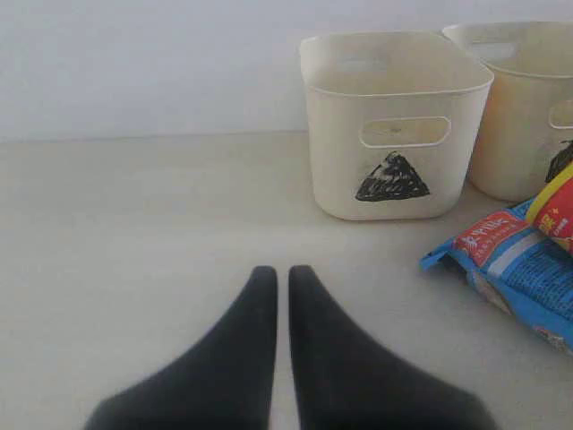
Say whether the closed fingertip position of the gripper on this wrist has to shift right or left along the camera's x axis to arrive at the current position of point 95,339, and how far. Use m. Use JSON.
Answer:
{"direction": "left", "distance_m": 0.149}

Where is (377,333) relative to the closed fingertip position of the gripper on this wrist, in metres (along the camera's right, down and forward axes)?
(0.070, 0.075, 0.221)

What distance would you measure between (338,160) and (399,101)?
3.10 inches

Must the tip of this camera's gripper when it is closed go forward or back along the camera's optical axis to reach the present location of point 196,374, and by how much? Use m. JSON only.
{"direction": "back", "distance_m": 0.054}

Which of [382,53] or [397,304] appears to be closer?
[397,304]

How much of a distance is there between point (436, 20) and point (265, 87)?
0.248m

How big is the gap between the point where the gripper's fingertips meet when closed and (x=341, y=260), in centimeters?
30.2

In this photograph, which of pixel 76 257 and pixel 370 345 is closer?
pixel 370 345

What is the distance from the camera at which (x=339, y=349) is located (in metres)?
0.072

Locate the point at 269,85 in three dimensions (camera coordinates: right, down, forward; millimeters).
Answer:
(-23, -159, 641)

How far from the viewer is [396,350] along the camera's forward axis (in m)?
0.326

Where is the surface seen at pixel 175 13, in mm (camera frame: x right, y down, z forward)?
(-143, -238, 586)

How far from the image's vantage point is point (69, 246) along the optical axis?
445mm

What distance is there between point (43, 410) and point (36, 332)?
0.248 ft

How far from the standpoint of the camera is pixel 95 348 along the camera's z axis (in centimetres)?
33.8

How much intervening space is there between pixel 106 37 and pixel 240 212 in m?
0.321

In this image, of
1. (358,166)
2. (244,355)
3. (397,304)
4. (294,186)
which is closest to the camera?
(244,355)

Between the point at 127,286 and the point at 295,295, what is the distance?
33.3cm

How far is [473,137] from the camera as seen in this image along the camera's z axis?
1.361 ft

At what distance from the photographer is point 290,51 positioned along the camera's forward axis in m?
0.614

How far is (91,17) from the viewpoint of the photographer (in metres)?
0.587

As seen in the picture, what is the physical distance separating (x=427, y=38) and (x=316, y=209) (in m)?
0.258

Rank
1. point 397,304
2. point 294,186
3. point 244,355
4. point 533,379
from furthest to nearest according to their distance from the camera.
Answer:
1. point 294,186
2. point 397,304
3. point 533,379
4. point 244,355

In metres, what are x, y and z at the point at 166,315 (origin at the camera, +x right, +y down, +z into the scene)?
(-0.097, 0.099, 0.363)

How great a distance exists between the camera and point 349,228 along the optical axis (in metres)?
0.458

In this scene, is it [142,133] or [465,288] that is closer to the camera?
[465,288]

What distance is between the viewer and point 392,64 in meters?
0.595
